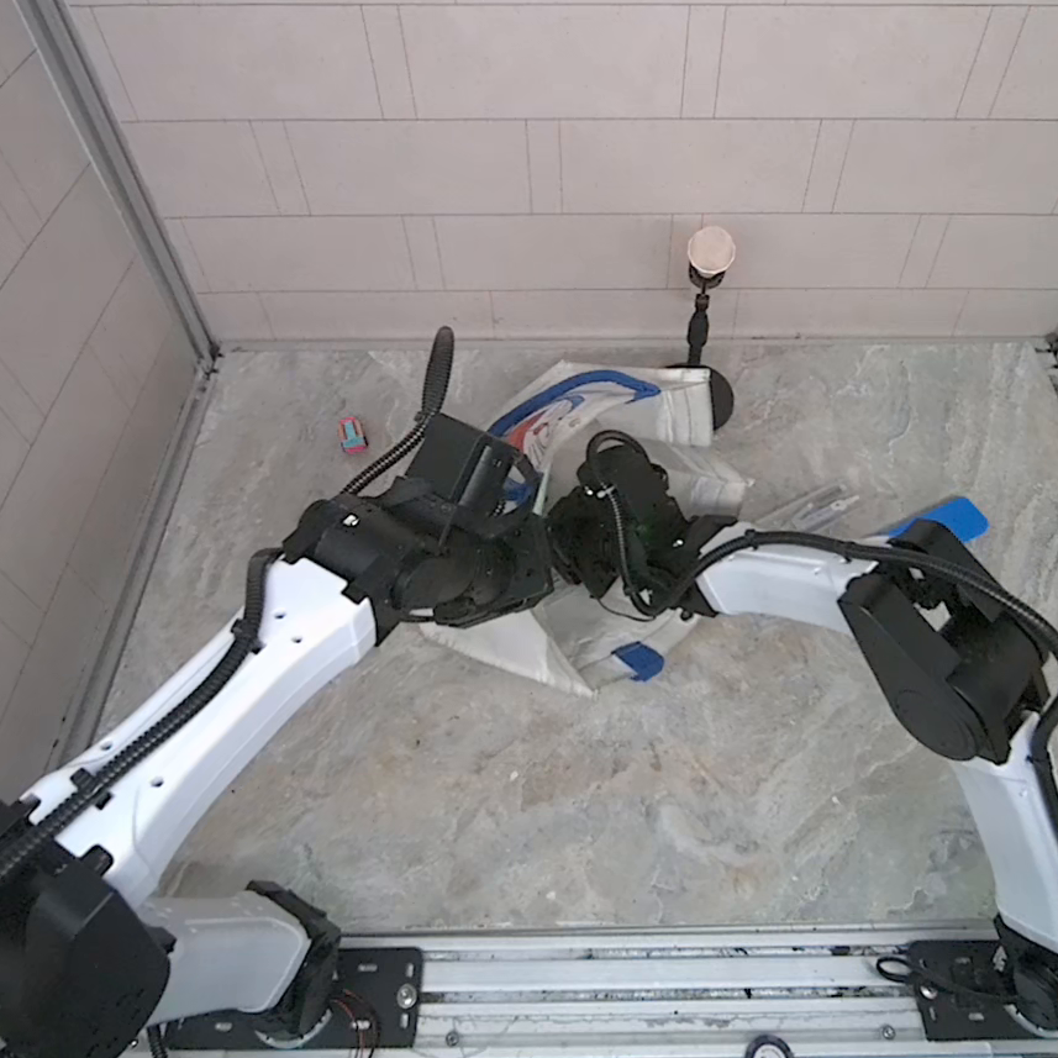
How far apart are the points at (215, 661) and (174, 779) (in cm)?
6.1
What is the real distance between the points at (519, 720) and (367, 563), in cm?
43.2
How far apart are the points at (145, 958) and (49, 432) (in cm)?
63.8
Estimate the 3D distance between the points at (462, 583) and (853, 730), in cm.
47.0
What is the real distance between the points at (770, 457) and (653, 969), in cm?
56.6
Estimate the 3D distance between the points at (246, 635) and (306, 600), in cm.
4.1
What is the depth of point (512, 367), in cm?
119.8
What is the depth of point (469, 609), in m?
0.70
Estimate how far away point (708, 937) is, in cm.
77.7
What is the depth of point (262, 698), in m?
0.47
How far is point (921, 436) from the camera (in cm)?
113.1
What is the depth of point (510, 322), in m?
1.24
